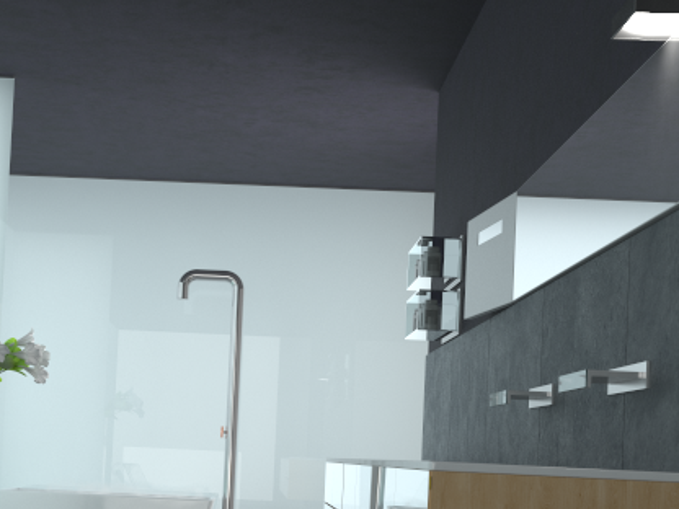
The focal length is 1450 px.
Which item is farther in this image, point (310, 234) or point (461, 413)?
point (310, 234)

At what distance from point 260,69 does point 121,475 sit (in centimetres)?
535

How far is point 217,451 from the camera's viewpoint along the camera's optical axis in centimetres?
1415

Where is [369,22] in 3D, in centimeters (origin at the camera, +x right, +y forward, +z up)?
(18, 917, 143)

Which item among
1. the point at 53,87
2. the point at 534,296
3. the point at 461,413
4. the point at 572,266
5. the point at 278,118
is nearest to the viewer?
the point at 572,266

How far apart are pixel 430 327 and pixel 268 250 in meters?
5.67

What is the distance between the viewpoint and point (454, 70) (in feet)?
32.8

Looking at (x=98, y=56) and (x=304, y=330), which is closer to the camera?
(x=98, y=56)

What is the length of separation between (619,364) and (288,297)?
956cm

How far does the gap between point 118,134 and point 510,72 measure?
18.2 ft

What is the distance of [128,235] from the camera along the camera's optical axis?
47.2 feet

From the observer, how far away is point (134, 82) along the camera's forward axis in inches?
423

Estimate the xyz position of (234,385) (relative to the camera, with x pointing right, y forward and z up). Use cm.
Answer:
(-98, 1349, -123)

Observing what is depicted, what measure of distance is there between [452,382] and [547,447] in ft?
9.74

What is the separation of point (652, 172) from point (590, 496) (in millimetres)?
1135

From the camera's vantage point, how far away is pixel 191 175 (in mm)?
14217

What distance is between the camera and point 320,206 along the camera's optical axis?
573 inches

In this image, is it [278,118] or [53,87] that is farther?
[278,118]

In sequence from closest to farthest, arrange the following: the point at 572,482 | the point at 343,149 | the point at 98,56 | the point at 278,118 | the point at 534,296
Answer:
the point at 572,482, the point at 534,296, the point at 98,56, the point at 278,118, the point at 343,149

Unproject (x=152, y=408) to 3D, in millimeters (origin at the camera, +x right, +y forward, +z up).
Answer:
(-1847, 14174, -1522)

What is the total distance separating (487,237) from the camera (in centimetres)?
755

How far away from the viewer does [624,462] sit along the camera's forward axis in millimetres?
4808

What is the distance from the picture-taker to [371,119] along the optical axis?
38.5 ft
